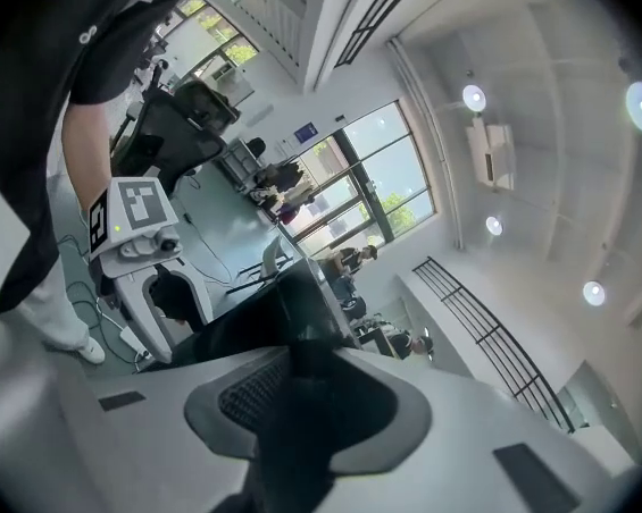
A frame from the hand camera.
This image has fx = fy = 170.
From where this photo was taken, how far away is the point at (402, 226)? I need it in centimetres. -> Approx. 524.3 cm.
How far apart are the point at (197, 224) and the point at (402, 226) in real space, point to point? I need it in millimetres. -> Approx. 5436 mm.
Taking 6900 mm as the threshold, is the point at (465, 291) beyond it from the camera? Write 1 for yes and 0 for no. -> 0
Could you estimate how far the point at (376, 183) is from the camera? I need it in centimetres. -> Approx. 446.0 cm.
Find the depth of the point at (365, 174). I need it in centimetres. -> Approx. 424.9 cm.
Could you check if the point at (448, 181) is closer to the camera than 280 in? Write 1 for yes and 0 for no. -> 1
